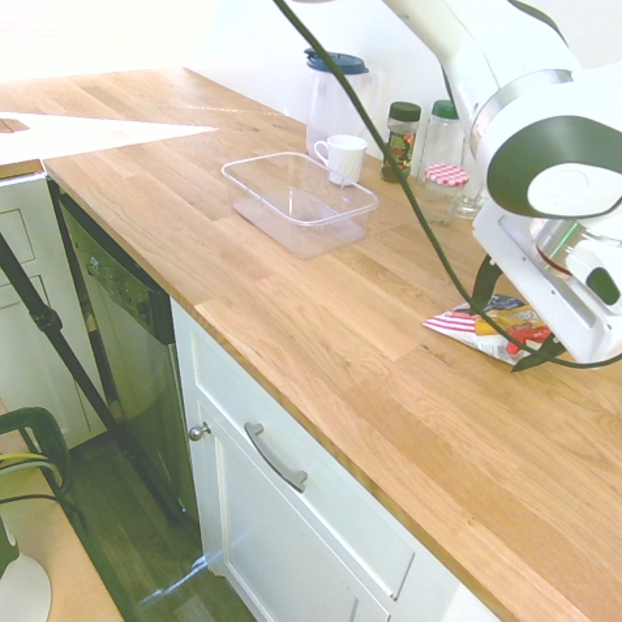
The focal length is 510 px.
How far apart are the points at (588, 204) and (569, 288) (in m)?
0.13
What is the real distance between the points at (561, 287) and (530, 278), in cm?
3.5
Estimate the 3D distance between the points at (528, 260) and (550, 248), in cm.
6.0
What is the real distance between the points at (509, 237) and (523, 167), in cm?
18.7
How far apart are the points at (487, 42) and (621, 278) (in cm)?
21.3
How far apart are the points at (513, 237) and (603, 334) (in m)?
0.13
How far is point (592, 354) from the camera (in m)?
0.46
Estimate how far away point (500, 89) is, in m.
0.36
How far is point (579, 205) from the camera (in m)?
0.36
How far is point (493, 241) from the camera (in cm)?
53.9
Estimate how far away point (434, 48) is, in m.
0.40
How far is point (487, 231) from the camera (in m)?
0.54
